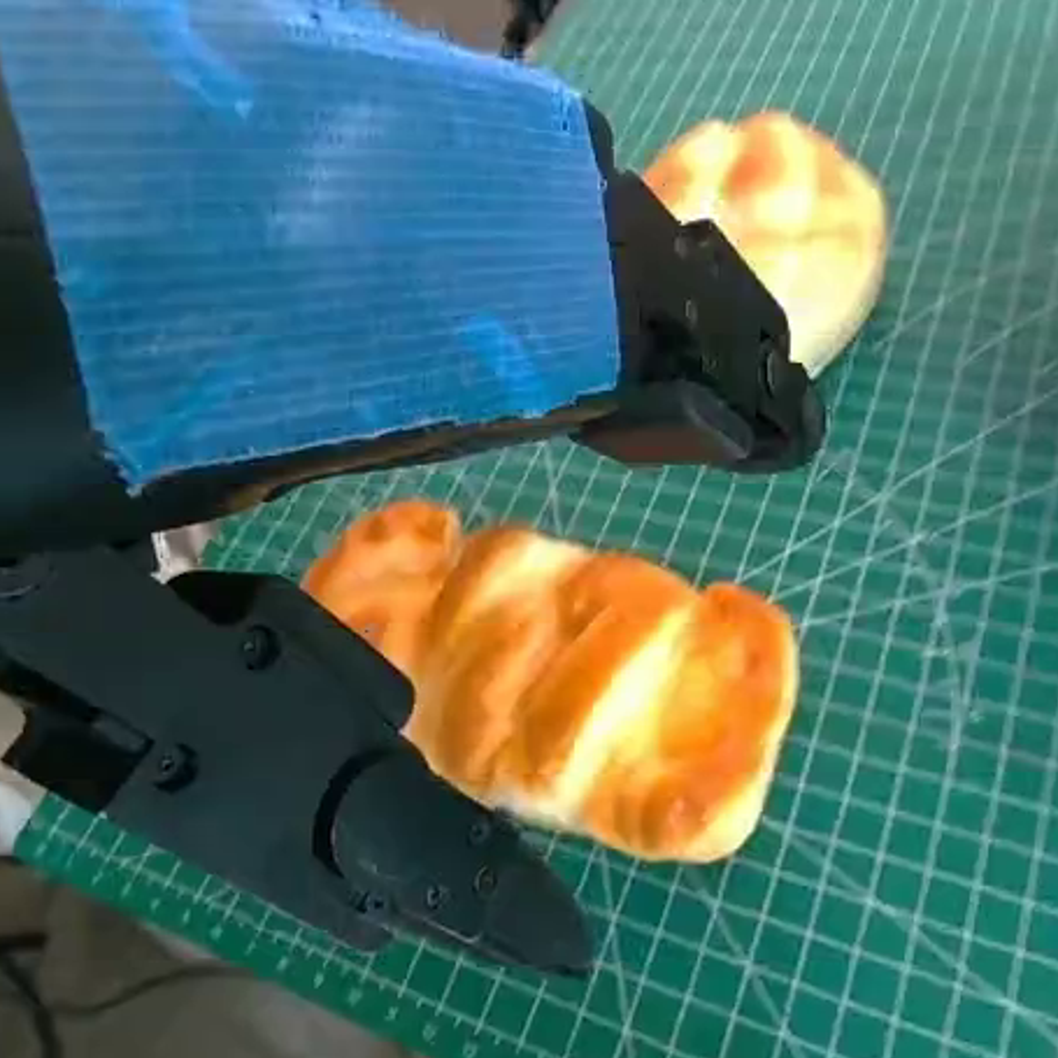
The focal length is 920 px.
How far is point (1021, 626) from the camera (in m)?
0.21
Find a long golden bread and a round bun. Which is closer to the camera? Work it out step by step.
Long golden bread: pixel (582, 684), depth ≈ 16.3 cm
Round bun: pixel (777, 222), depth ≈ 23.3 cm
Compare the depths: 16.3 < 23.3
Closer to the camera: long golden bread
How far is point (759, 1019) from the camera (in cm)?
17.8
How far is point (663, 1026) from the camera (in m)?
0.18
